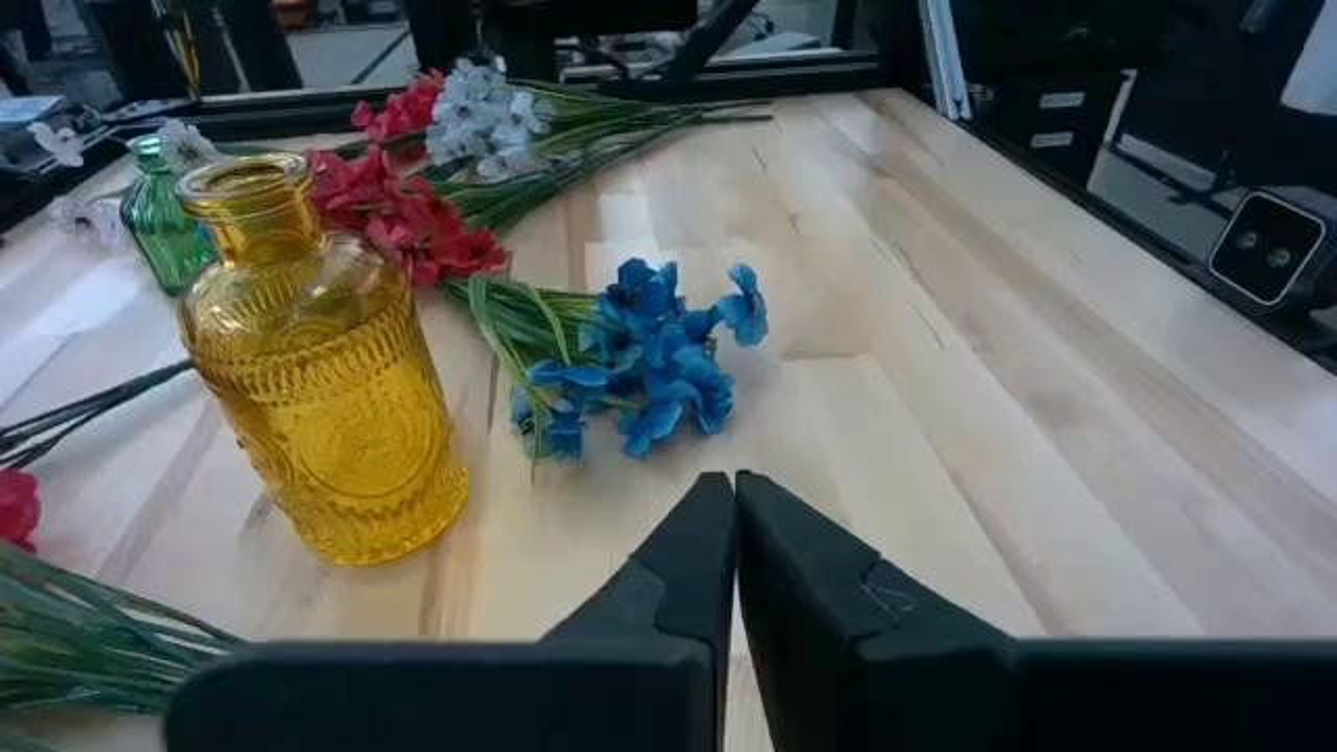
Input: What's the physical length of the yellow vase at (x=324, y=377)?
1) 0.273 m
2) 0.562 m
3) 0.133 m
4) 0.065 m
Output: 3)
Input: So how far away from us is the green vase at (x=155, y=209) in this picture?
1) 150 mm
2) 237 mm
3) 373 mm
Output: 3)
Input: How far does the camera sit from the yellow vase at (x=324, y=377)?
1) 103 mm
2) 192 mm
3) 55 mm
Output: 2)
